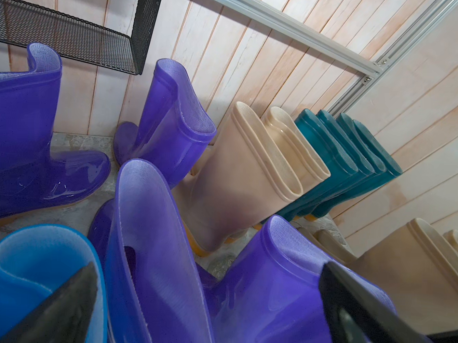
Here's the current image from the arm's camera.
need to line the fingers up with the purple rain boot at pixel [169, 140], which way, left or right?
Looks like left.
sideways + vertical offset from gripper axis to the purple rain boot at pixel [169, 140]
Shift 5.2 cm left and 5.1 cm down.
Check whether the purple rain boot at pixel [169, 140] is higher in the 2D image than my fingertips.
Yes.
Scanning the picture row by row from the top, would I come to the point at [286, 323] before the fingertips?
No.
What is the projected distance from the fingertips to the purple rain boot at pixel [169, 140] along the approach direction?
21.8 cm.
